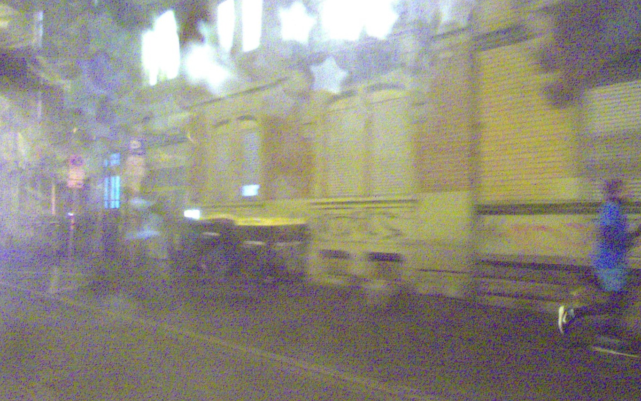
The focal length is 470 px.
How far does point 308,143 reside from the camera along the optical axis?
32.8ft

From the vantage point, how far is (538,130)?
6.98 m

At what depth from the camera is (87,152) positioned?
57.3 feet

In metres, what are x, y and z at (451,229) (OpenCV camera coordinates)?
(2.18, 0.47, 7.81)

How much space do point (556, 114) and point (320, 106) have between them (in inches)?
181

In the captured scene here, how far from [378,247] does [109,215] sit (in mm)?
11771

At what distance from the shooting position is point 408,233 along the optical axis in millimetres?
8326

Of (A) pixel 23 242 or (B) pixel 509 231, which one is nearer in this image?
(B) pixel 509 231

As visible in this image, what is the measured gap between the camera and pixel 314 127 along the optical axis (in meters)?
9.84

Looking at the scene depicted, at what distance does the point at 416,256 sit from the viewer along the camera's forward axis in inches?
318

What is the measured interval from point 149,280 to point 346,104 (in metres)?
5.77

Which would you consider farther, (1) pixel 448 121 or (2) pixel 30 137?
(2) pixel 30 137

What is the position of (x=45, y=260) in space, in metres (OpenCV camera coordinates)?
(-9.62, 2.04, 16.34)

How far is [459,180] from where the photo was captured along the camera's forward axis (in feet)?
25.4

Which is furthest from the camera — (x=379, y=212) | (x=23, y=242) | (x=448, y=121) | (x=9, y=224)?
(x=9, y=224)

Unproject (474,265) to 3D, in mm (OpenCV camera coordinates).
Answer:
(2439, 1007, 7440)

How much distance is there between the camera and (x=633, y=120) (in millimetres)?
6386

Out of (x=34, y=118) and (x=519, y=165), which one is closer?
(x=519, y=165)

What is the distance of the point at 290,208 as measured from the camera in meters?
10.2

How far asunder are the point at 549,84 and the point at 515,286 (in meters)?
2.88

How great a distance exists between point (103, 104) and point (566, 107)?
15.3m

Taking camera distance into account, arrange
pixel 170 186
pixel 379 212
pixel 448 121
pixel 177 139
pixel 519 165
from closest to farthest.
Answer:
pixel 519 165 < pixel 448 121 < pixel 379 212 < pixel 170 186 < pixel 177 139

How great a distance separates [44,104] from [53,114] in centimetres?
126
